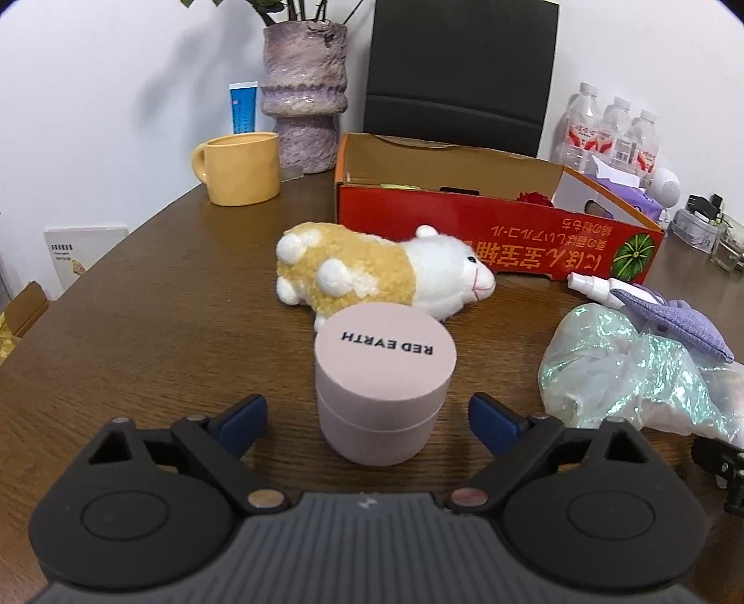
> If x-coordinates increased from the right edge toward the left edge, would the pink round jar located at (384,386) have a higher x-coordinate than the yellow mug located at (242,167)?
no
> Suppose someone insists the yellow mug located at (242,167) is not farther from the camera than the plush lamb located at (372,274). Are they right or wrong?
wrong
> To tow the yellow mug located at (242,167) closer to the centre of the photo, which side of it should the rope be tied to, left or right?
right
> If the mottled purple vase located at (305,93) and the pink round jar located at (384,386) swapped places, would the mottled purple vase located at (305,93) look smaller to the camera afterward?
no
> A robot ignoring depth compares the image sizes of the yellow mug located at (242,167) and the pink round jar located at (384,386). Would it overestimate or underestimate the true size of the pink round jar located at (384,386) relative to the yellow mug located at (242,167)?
overestimate
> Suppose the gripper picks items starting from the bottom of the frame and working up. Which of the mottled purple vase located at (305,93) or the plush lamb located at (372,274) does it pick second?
the mottled purple vase
